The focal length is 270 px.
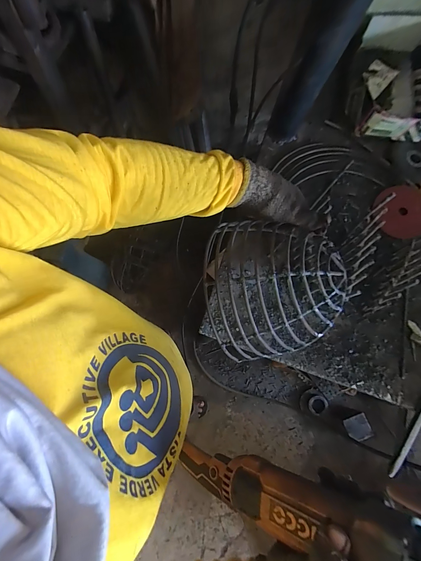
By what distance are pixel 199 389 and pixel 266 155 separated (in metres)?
1.041

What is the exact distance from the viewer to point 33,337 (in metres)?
0.176

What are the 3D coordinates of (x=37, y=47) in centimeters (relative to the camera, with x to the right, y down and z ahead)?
(-42.4, -56.0, 64.8)

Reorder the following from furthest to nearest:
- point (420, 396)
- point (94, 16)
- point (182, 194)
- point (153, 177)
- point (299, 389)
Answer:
point (299, 389) → point (94, 16) → point (420, 396) → point (182, 194) → point (153, 177)

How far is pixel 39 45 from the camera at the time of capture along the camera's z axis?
65.0cm

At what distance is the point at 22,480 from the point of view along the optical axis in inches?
4.72

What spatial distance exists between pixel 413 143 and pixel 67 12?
0.939m

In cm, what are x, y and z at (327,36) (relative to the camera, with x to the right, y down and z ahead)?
(14.9, -32.0, 40.7)

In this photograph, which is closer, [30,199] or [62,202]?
[30,199]

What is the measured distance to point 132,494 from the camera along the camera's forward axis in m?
0.219

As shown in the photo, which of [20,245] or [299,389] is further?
[299,389]

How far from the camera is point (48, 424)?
0.462 ft

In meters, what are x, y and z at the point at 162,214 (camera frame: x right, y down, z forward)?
(-0.069, -0.087, 0.368)

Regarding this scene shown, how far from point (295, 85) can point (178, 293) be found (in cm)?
99.9

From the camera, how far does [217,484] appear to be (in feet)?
1.119

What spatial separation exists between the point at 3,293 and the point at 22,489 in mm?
120

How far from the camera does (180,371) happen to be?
376 millimetres

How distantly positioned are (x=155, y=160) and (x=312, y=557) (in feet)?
1.329

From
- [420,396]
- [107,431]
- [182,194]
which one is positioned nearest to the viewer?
[107,431]

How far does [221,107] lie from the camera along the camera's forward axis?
113.9cm

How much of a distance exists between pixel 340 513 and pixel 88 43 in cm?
108.8

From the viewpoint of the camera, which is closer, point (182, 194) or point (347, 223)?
point (182, 194)

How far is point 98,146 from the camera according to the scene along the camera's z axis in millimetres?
285
